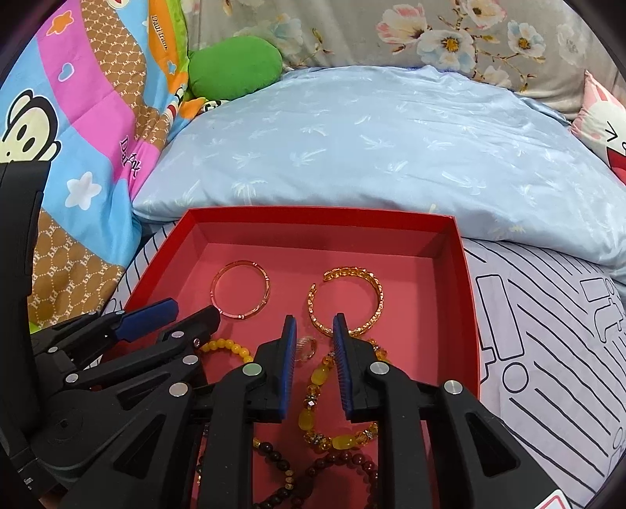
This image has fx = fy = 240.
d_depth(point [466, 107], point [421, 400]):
0.314 m.
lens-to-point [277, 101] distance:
0.475 m.
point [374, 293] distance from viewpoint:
0.183 m.
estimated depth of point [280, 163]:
0.262 m.
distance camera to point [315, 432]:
0.124 m.
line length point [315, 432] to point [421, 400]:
0.090 m.
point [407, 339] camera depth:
0.155 m.
